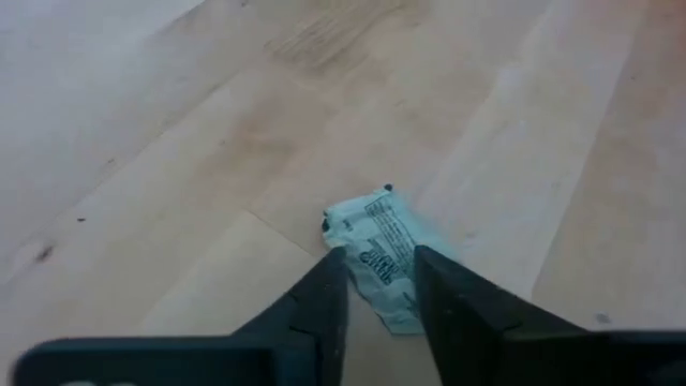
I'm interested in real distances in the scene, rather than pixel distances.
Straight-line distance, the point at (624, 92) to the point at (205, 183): 19 cm.
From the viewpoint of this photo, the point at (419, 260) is 10 cm away.
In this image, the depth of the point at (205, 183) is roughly 12 cm.
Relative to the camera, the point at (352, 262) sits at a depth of 11 cm.
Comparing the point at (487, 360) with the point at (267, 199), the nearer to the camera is the point at (487, 360).
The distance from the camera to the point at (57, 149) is 12 cm.
